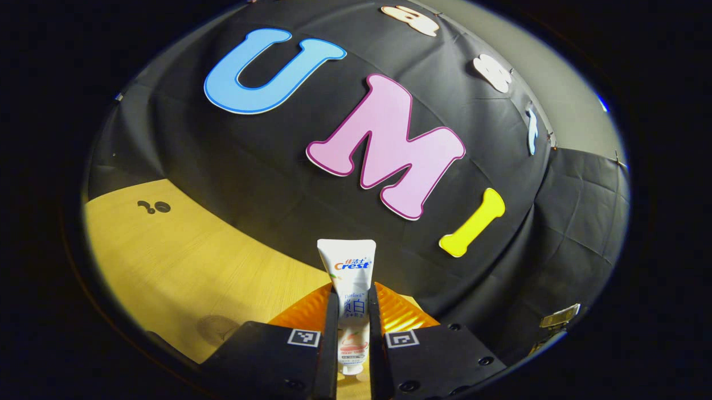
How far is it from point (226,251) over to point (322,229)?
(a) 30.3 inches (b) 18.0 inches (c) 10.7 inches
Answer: (c)
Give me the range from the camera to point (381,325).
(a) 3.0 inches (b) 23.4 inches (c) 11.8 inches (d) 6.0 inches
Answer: (a)
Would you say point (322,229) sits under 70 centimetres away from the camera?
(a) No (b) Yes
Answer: (b)
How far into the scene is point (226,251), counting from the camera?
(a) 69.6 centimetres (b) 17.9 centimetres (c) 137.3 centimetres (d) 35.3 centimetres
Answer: (d)
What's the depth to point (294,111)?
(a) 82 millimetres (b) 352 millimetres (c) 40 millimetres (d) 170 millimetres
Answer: (b)
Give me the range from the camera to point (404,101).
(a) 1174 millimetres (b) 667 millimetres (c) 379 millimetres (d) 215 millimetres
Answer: (c)
